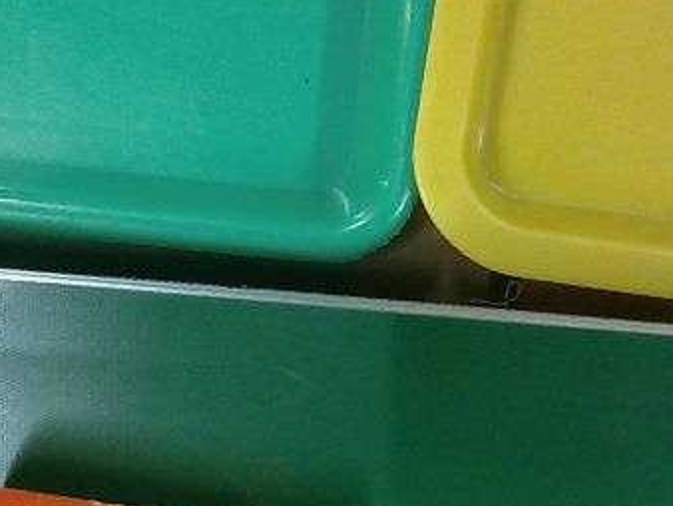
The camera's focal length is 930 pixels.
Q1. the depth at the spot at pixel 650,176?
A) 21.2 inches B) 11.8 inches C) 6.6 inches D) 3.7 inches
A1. B)

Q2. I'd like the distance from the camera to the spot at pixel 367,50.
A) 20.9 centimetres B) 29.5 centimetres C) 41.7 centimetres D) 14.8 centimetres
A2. B)

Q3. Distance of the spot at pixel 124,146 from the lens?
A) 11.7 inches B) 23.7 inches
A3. A)

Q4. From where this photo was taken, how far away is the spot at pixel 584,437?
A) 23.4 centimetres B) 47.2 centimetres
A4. A)

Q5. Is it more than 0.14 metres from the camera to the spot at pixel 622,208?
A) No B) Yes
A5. B)

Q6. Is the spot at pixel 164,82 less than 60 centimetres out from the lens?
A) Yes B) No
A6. A)

